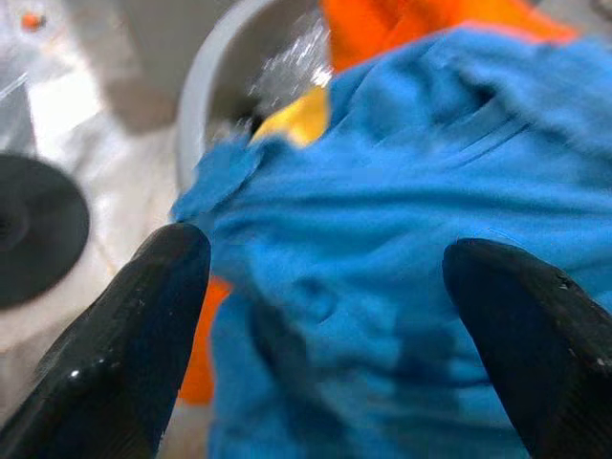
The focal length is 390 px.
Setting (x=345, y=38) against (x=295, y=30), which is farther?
(x=295, y=30)

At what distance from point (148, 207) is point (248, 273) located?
0.71 m

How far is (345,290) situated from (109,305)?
2.66 inches

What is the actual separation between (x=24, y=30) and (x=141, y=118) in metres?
0.32

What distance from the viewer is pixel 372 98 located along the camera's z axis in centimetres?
15.5

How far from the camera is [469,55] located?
0.15 m

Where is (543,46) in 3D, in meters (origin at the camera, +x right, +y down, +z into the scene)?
(0.089, -0.070, 0.146)

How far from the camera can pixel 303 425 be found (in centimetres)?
13.5

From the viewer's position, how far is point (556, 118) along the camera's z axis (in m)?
0.14

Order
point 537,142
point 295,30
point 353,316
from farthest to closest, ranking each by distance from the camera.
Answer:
point 295,30 → point 537,142 → point 353,316

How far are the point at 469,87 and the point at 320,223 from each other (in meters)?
0.08

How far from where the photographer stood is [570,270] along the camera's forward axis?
11.9 cm

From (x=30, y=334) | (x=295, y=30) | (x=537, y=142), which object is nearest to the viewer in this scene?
(x=537, y=142)

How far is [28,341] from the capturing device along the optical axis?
0.64 metres

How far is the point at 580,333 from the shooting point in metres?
0.06

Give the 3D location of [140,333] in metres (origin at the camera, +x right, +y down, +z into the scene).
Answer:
(-0.027, 0.017, 0.061)

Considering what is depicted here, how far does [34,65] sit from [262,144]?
938mm

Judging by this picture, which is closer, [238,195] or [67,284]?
[238,195]

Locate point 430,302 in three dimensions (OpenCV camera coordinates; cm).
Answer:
(3.5, 2.1, 11.1)

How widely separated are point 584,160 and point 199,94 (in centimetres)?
18.0

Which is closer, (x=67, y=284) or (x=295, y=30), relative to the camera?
(x=295, y=30)

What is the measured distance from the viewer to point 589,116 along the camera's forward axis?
0.14m

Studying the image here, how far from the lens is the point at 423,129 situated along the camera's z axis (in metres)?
0.15
